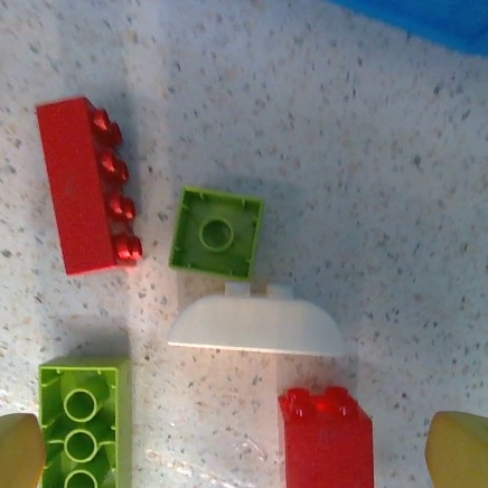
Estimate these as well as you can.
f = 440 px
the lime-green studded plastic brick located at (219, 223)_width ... 1.2 in
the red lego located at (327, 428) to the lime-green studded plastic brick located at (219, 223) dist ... 3.3 in
